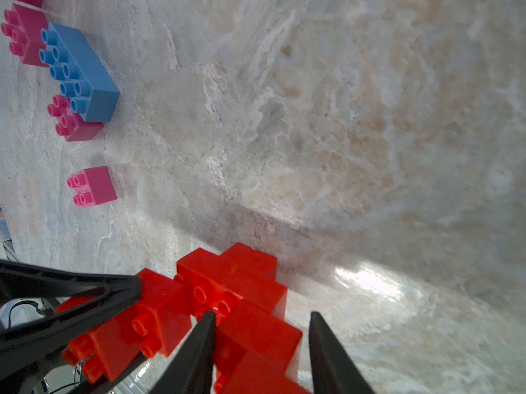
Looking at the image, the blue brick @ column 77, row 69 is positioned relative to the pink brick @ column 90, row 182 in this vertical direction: up.
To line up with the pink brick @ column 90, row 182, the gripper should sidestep left.
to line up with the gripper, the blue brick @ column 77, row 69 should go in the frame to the right.
